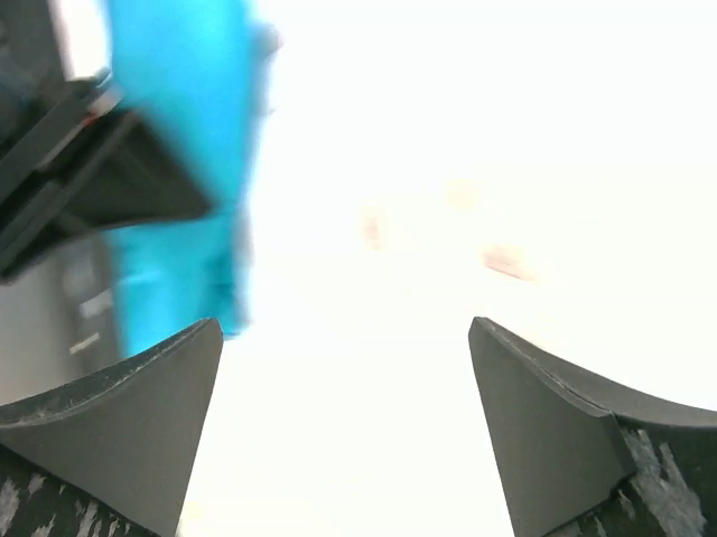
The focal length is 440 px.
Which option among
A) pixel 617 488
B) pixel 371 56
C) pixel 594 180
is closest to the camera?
pixel 617 488

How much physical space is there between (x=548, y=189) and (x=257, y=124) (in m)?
0.178

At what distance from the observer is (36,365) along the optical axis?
479 millimetres

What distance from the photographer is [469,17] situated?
8.10 inches

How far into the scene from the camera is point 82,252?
40.0 cm

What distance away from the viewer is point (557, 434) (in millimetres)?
84

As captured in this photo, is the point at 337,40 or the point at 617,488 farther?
the point at 337,40

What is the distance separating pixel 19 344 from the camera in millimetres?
491

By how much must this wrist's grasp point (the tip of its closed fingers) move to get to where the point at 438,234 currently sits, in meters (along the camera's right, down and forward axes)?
(0.046, -0.039, 0.082)

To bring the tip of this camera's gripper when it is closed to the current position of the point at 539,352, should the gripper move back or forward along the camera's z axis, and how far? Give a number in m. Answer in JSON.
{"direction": "back", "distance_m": 0.041}

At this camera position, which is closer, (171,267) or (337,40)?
(337,40)

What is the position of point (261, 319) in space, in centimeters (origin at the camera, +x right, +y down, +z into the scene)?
(-6.9, 3.3, 30.3)

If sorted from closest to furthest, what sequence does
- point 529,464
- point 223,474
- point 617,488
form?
point 617,488
point 529,464
point 223,474

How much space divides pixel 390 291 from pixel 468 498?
126 millimetres

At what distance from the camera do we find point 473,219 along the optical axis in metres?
0.221

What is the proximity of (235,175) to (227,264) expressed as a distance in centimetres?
5.8

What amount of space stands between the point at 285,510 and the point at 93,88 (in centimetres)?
29.7

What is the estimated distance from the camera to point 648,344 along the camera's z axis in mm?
192

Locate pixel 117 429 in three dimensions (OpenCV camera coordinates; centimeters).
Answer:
(-4.9, 3.2, 8.7)

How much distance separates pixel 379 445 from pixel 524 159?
0.611 feet

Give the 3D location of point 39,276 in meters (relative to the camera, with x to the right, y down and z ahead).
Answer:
(-0.328, 0.006, 0.443)

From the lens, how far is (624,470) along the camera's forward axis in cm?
6.3

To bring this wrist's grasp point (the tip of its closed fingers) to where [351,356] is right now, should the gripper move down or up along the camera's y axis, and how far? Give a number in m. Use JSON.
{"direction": "down", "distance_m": 0.033}

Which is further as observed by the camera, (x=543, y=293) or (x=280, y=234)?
(x=280, y=234)

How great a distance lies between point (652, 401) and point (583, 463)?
0.057ft

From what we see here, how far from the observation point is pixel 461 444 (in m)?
0.244

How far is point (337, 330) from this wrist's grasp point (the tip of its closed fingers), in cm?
12.6
